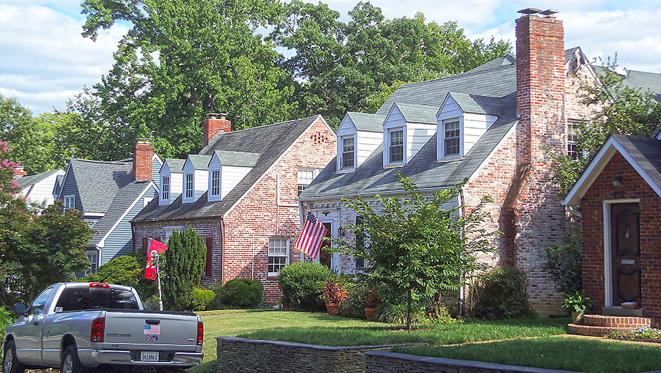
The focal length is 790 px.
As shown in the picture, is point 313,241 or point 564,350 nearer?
point 564,350

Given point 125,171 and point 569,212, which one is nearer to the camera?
point 569,212

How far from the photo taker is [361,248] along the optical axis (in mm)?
17766

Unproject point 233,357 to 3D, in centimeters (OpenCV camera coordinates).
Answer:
(-185, 324, 1496)

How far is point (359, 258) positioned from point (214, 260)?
14439 mm

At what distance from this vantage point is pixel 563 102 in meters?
22.7

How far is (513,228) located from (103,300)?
38.5 ft

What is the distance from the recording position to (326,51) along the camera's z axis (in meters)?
56.9

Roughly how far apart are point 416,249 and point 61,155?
49.0 metres

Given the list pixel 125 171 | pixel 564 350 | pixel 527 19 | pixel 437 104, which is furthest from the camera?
pixel 125 171

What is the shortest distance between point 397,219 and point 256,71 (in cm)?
3300

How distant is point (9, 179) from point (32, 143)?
36.1 m

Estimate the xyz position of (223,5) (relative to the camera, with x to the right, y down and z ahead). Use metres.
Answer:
(-7.04, -11.93, 51.91)

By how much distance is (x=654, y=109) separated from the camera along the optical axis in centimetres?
2120

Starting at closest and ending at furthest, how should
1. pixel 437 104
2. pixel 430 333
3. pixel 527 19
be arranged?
pixel 430 333
pixel 527 19
pixel 437 104

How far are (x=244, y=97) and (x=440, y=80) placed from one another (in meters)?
20.6

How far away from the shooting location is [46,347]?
13633mm

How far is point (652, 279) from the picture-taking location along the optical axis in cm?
1648

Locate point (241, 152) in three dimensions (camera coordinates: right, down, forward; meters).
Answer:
(-3.88, -1.48, 34.34)

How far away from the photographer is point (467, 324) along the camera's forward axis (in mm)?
19047

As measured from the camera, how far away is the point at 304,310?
1007 inches

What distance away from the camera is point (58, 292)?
14.1m

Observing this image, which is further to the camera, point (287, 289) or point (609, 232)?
point (287, 289)
